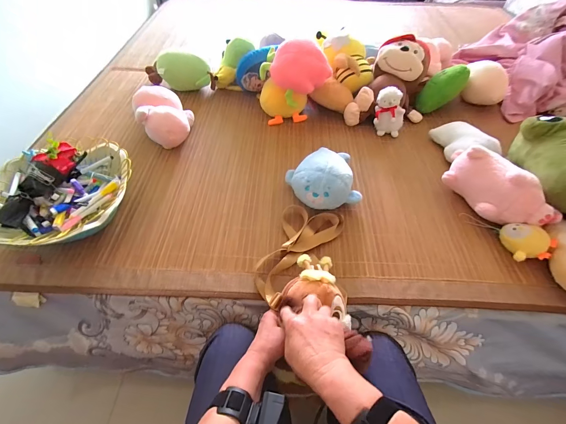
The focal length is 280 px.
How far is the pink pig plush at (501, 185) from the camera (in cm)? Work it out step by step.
Endpoints: (453, 160), (558, 222)
Real size ≈ 27.6 cm
Size in the image = √((558 − 453)² + (222 − 160)²) = 122 px
Distance = focal length × real size ÷ size in the image = 280 × 27.6 ÷ 122 = 63.3 cm
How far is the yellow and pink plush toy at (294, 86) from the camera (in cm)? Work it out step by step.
Endpoints: (295, 38), (295, 122)
Real size ≈ 25.8 cm
Size in the image = 122 − 38 = 84 px
Distance = focal length × real size ÷ size in the image = 280 × 25.8 ÷ 84 = 86.0 cm
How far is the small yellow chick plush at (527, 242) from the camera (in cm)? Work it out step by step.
Endpoints: (500, 242), (556, 242)
Real size ≈ 12.1 cm
Size in the image = 556 − 500 = 56 px
Distance = focal length × real size ÷ size in the image = 280 × 12.1 ÷ 56 = 60.5 cm
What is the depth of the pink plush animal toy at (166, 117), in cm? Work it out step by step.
Endpoints: (138, 89), (185, 140)
Real size ≈ 19.9 cm
Size in the image = √((185 − 138)² + (140 − 89)²) = 69 px
Distance = focal length × real size ÷ size in the image = 280 × 19.9 ÷ 69 = 80.8 cm
